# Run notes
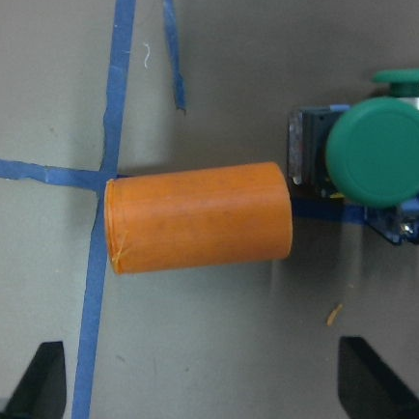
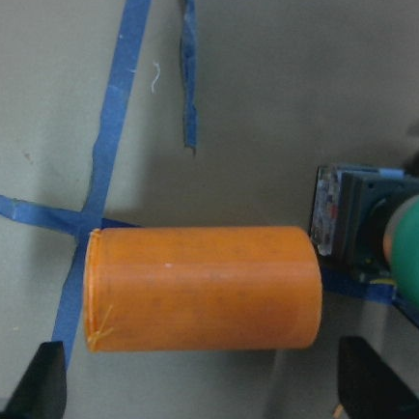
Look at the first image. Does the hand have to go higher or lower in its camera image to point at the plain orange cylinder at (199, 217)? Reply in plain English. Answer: To point right at the plain orange cylinder at (199, 217), the image-frame shift for the gripper is up.
